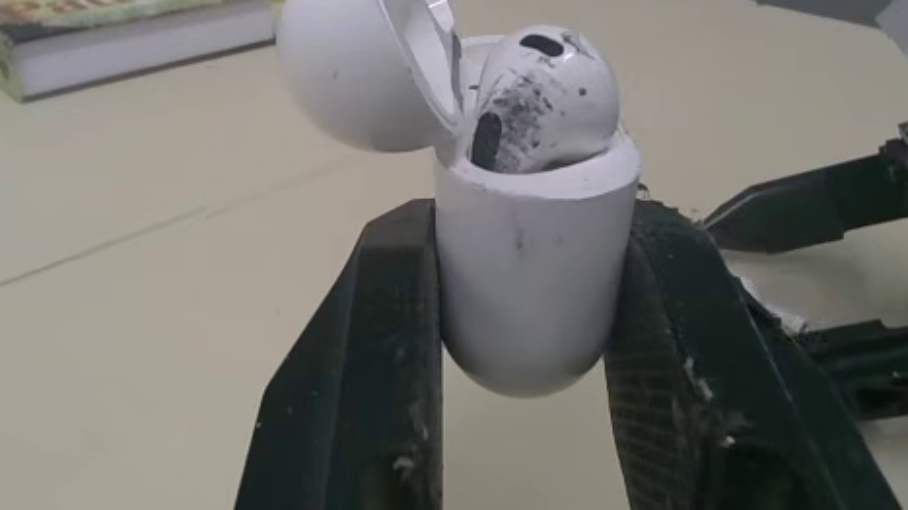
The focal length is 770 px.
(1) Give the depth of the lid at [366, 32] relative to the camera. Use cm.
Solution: approximately 6.7 centimetres
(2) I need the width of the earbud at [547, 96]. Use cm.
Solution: approximately 1.4 centimetres
